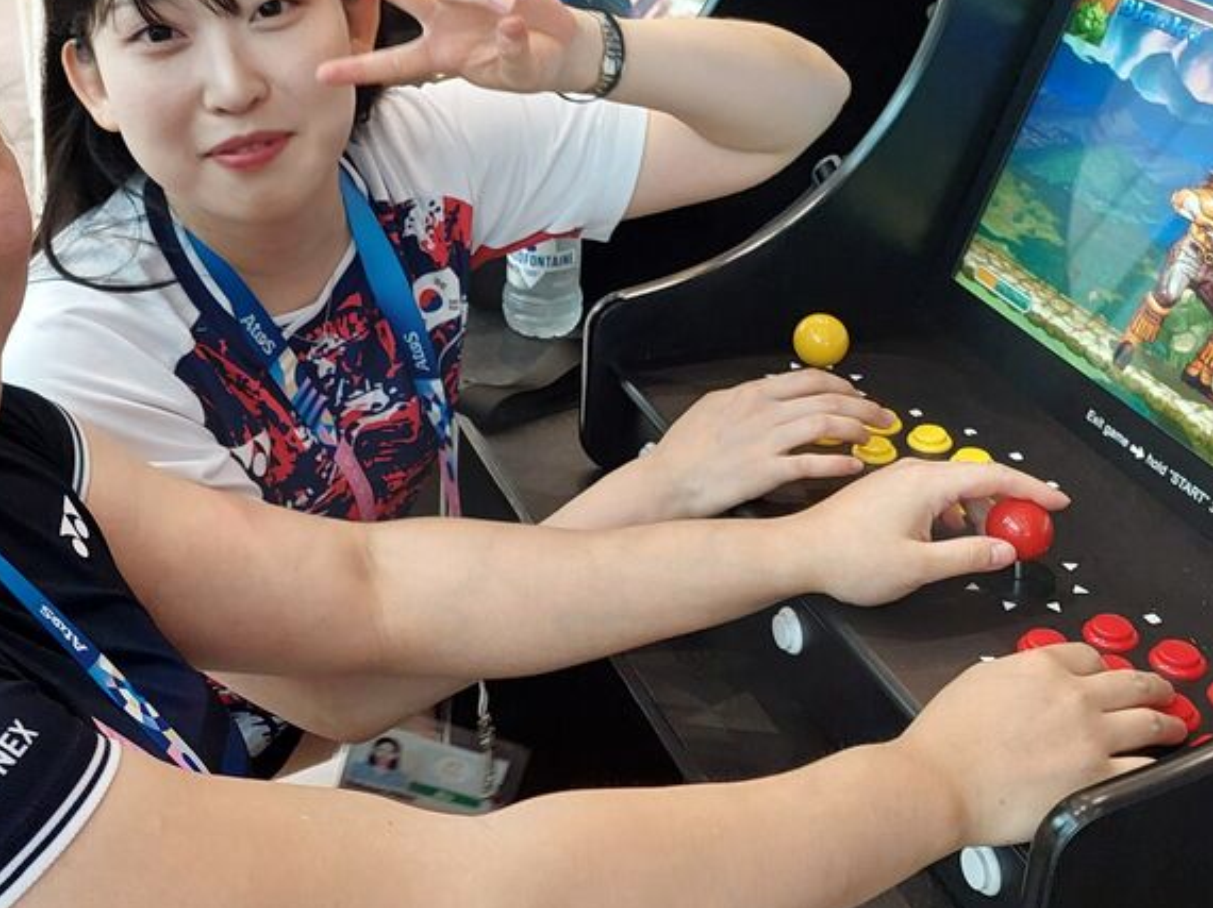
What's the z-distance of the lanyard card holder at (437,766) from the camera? 43.2 inches
